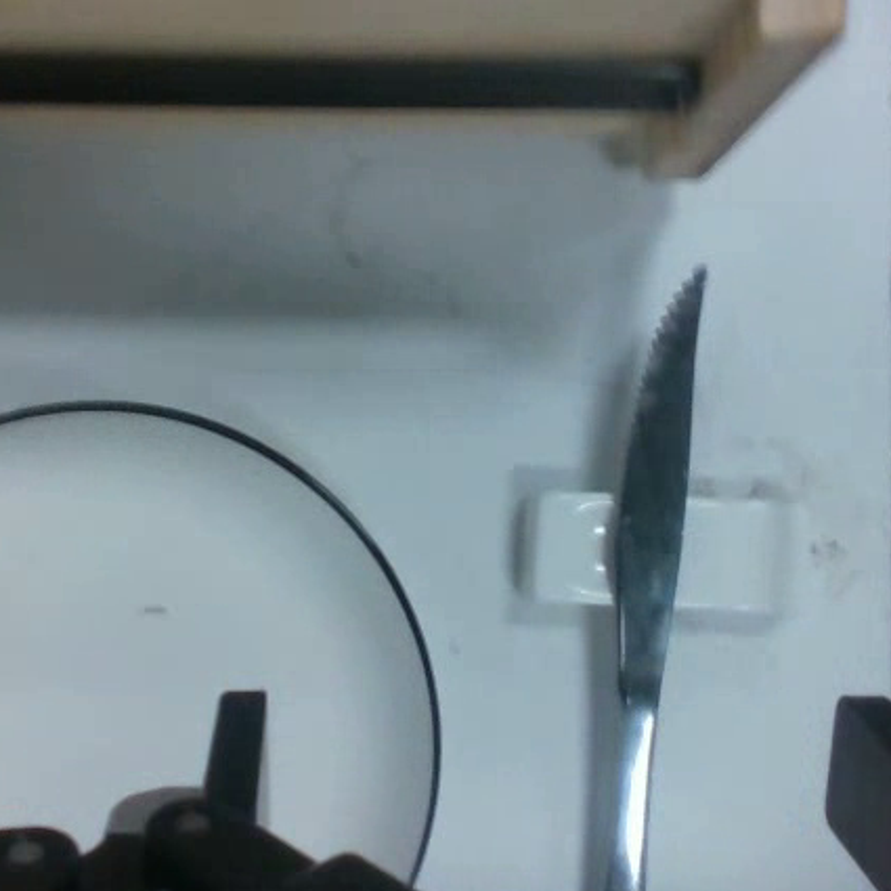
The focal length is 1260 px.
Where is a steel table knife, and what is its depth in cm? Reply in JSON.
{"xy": [653, 493], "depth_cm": 32.7}
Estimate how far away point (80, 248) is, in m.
0.353
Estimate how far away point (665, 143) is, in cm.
30.5
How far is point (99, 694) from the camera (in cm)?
34.3
